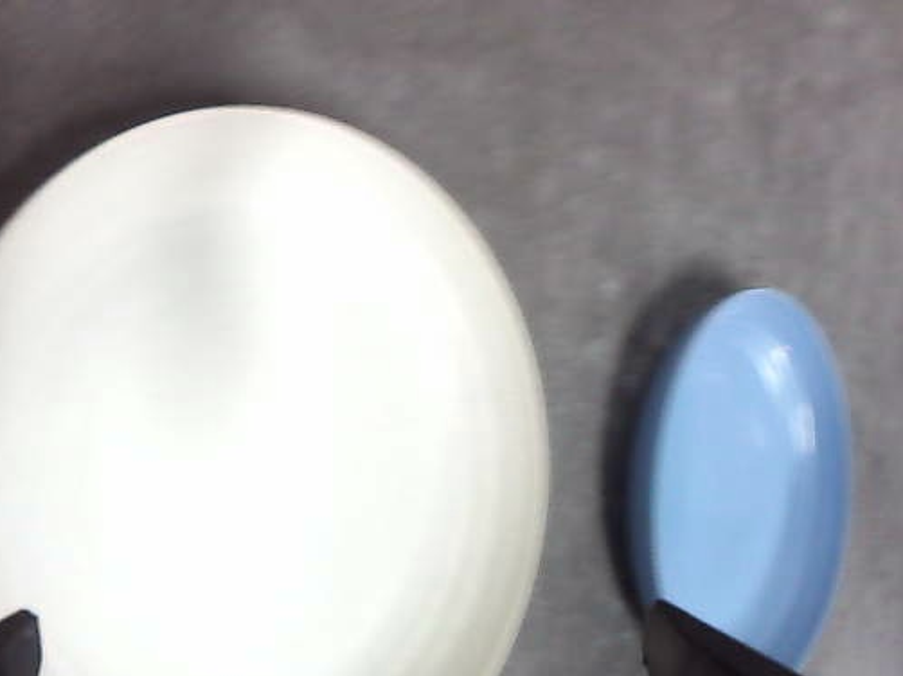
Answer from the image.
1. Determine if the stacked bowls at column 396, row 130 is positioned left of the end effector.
No stacked bowls visible
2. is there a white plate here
Yep
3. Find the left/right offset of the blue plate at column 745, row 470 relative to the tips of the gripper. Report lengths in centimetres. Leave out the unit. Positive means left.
-20.4
